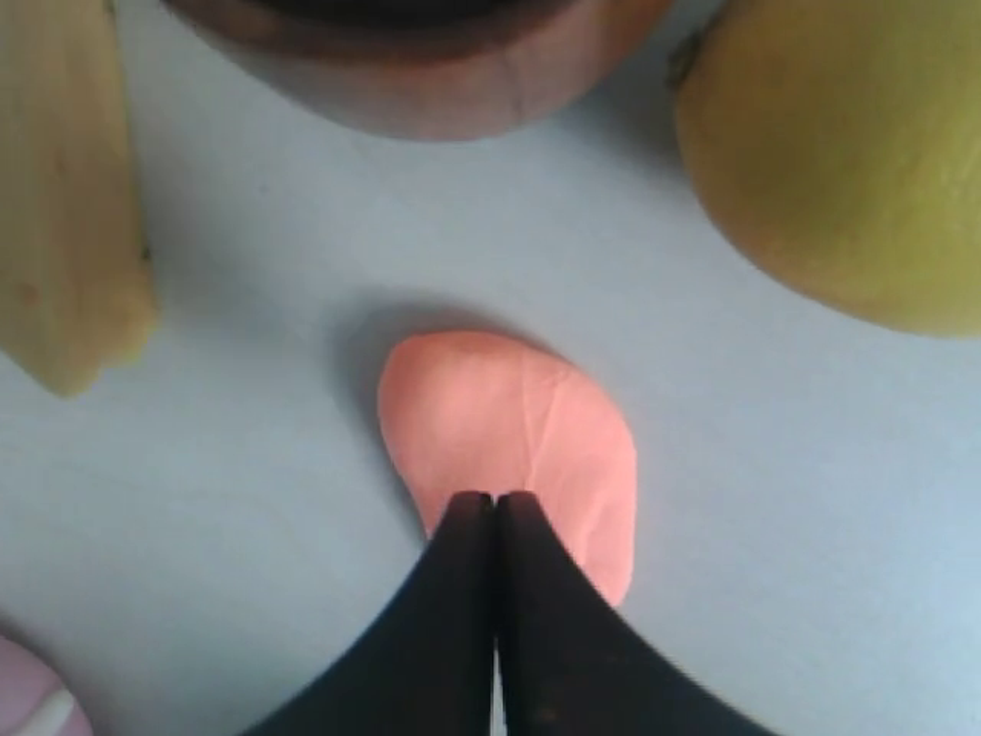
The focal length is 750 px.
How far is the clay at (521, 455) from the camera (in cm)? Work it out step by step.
True span ≈ 5.6 cm
Edges: (379, 400), (635, 499)
Span in pixels = √((635 − 379)² + (499 − 400)²) = 274 px
Depth = focal length × true span / span in pixels = 750 × 5.6 / 274 = 15.3 cm
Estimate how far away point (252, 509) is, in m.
0.159
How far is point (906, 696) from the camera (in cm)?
17.1
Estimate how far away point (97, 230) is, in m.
0.127
